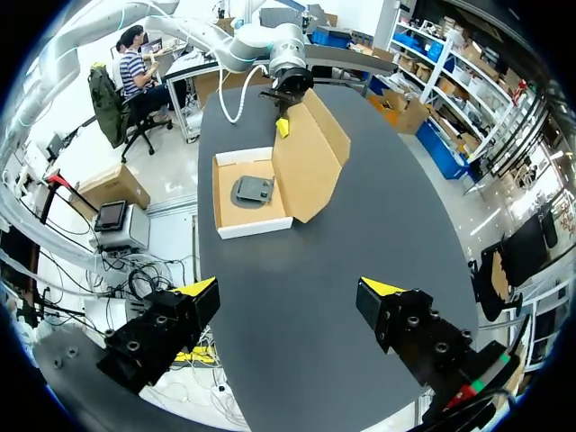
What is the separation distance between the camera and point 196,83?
1.167m

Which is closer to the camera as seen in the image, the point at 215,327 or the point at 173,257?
the point at 215,327

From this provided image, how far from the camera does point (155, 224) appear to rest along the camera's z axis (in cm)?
102.6

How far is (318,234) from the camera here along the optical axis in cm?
38.4

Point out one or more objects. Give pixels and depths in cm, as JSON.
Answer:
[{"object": "box", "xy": [301, 162], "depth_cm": 33.8}]

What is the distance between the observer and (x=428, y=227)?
0.424 metres

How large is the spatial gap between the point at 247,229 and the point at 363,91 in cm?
265.2

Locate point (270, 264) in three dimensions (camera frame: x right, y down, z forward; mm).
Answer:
(-37, 89, 347)

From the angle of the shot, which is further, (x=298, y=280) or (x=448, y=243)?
(x=448, y=243)

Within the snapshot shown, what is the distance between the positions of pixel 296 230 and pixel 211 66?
1.341 metres

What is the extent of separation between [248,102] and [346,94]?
0.440 meters

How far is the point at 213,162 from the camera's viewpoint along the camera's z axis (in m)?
0.404

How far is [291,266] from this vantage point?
349 millimetres

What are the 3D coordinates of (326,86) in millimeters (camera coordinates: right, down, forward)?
(168, -605, 725)

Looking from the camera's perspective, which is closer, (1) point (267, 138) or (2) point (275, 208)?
(2) point (275, 208)

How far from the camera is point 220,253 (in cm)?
34.6

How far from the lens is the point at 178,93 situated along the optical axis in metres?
1.243

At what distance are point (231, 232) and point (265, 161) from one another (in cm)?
21.1
